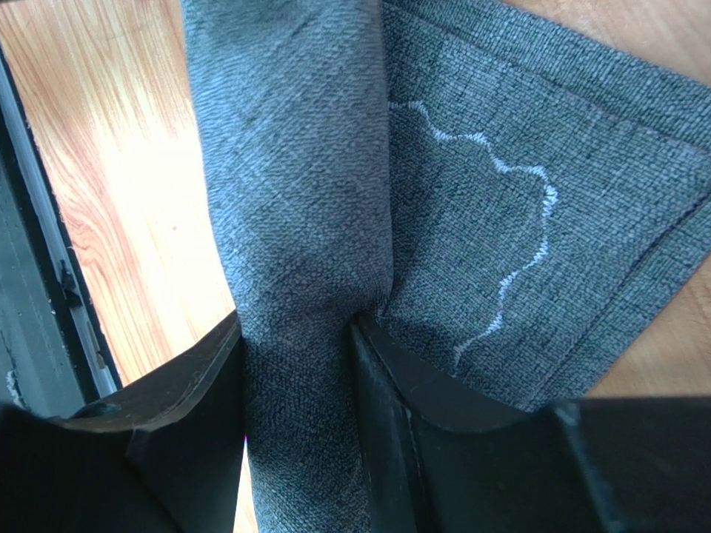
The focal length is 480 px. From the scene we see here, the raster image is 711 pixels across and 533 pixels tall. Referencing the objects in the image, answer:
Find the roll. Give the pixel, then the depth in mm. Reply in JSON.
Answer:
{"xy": [295, 166], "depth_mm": 114}

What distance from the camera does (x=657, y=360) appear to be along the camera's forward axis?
0.388 ft

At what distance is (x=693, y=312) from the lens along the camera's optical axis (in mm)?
113

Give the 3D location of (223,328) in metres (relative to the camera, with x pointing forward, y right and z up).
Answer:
(0.121, -0.034, -0.016)

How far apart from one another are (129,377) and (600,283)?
8.24 inches

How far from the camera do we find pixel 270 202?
115mm

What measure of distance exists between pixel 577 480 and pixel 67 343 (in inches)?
11.27

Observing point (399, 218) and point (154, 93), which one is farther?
point (154, 93)

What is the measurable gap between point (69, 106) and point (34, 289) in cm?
11.2

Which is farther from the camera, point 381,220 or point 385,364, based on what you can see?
point 381,220

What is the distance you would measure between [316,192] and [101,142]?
0.497ft

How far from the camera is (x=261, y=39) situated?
0.380ft

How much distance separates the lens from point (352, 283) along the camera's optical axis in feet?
0.41

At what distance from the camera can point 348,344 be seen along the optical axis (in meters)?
0.13

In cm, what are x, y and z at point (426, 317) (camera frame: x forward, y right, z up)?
(13.8, 2.0, -1.4)

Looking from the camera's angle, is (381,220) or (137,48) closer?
(381,220)

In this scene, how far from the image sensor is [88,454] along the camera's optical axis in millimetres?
43

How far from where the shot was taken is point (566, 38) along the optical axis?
116mm
